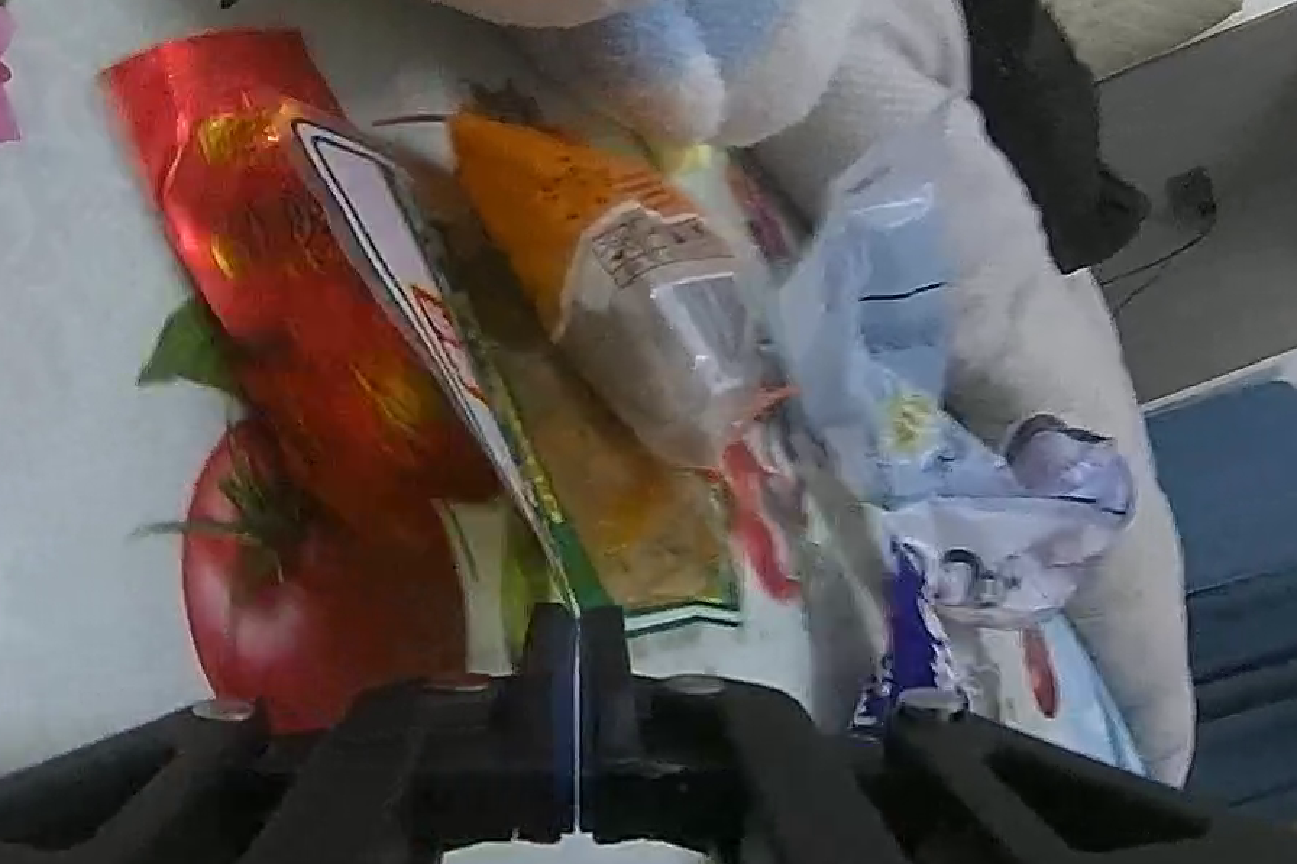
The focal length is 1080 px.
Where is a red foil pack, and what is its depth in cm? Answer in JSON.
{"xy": [366, 433], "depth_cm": 17.8}
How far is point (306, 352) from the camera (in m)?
0.174
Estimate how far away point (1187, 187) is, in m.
1.906
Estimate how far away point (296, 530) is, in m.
0.177
